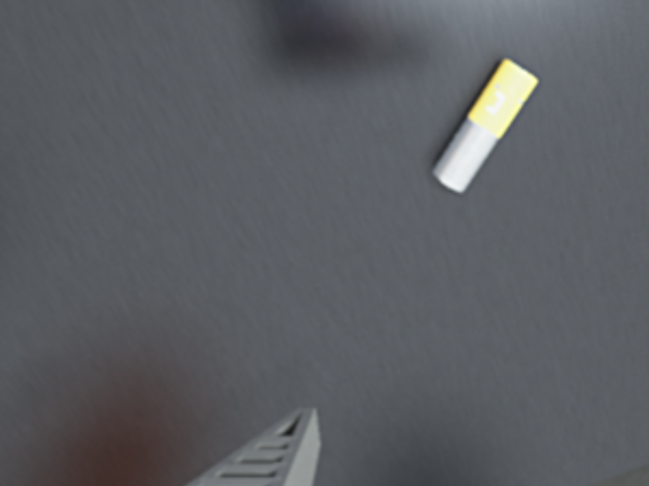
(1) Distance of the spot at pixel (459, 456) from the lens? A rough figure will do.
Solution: 45 cm
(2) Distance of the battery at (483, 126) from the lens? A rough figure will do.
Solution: 35 cm
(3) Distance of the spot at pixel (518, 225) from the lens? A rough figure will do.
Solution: 39 cm
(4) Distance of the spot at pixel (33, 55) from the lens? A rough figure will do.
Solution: 36 cm
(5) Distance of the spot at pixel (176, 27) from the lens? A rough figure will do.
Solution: 35 cm
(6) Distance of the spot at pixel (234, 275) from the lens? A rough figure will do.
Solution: 40 cm
